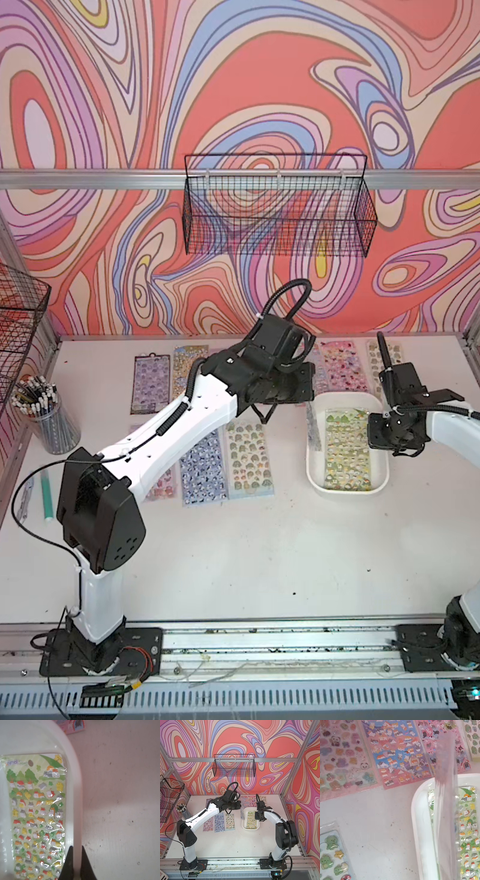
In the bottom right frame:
- What is the depth value of the table at x=384, y=817?
[a] 11 cm
[b] 32 cm
[c] 54 cm
[d] 19 cm
- [b] 32 cm
- What is the depth value of the spot at x=459, y=843?
[a] 70 cm
[b] 32 cm
- [b] 32 cm
- What is the depth value of the spot at x=386, y=867?
[a] 17 cm
[b] 30 cm
- [b] 30 cm
- What is the depth value of the spot at x=424, y=737?
[a] 36 cm
[b] 78 cm
[c] 17 cm
- [a] 36 cm
